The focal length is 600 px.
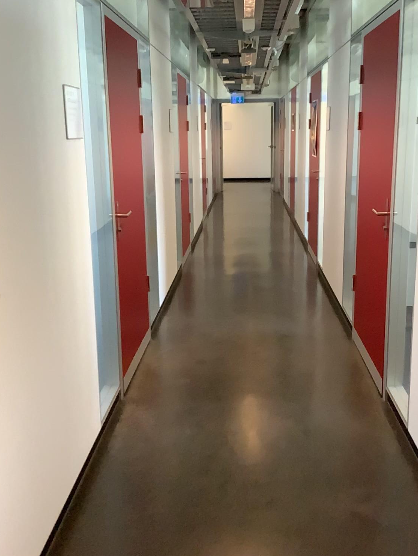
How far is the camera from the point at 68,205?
8.07ft

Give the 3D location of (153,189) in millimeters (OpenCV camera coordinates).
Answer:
(-433, -689, 4612)

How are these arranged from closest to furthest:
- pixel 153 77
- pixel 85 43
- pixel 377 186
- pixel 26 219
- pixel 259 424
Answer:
pixel 26 219 < pixel 85 43 < pixel 259 424 < pixel 377 186 < pixel 153 77

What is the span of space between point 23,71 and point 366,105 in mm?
2501

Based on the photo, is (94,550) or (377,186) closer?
(94,550)

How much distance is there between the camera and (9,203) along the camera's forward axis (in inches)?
71.7

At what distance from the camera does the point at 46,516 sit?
86.5 inches

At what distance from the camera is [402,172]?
314 centimetres

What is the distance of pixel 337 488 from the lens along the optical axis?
2591mm

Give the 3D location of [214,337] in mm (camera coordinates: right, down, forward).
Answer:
(42, 437, 4446)

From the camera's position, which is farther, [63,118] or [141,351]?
[141,351]

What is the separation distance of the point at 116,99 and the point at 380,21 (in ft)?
5.23

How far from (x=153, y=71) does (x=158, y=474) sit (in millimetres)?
3215

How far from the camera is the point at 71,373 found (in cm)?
250

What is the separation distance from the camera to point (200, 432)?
310cm

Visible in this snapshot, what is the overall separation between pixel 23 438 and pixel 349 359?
2529 mm

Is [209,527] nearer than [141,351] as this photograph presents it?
Yes

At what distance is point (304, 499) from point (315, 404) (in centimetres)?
89

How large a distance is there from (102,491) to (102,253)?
3.93ft

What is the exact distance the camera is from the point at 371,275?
386cm

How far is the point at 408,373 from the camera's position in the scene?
117 inches

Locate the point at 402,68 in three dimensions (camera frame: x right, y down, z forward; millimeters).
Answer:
(1017, -1102, 3071)

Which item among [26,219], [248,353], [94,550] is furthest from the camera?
[248,353]
